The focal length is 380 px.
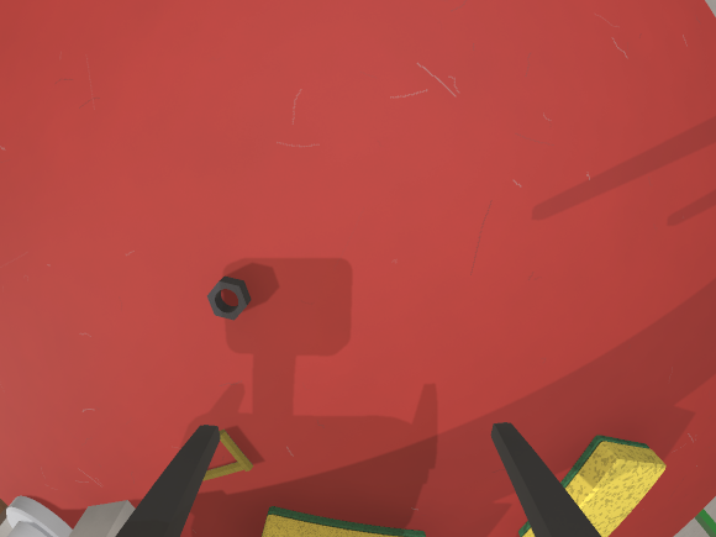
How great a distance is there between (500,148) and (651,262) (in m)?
0.110

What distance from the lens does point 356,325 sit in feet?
0.558

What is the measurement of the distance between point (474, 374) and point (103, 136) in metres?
0.213

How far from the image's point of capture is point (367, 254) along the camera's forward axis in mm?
162

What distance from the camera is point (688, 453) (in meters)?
0.209

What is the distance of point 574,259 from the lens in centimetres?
16.5

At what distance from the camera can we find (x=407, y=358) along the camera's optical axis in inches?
6.89

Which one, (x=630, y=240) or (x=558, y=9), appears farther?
(x=630, y=240)

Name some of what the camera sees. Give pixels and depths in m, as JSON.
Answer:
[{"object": "sponge", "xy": [605, 484], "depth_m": 0.170}, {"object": "block", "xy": [95, 531], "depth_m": 0.174}, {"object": "hex key", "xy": [232, 467], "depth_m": 0.186}, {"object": "nut", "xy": [222, 305], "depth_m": 0.163}]

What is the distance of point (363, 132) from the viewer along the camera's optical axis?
14.9 centimetres

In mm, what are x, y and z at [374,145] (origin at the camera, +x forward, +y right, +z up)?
(151, 7, 50)

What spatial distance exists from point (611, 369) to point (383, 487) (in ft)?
0.485

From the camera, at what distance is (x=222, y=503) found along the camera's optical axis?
0.656 feet

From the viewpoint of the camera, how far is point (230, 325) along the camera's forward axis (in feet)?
0.555

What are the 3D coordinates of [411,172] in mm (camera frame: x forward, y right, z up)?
(154, 22, 40)

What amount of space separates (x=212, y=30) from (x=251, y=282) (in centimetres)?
11.4
